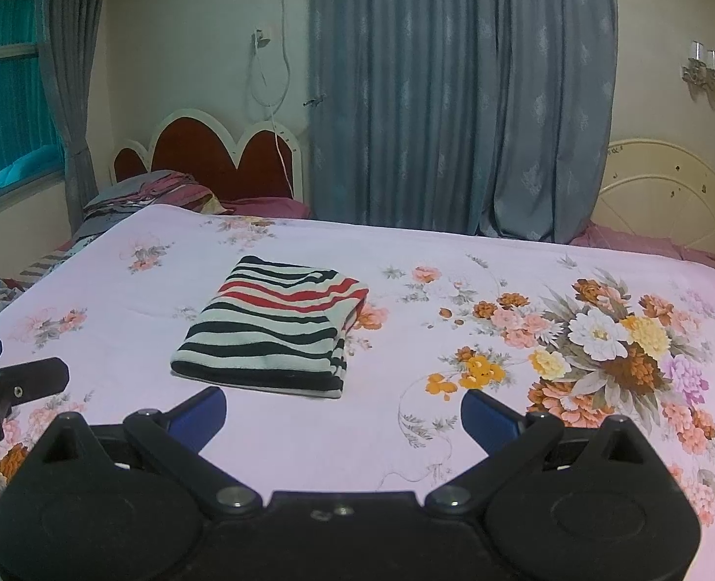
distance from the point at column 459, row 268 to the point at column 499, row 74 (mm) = 1222
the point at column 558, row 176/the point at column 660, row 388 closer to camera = point at column 660, row 388
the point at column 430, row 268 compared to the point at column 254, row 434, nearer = point at column 254, row 434
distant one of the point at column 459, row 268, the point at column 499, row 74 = point at column 499, row 74
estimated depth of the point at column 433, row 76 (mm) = 1469
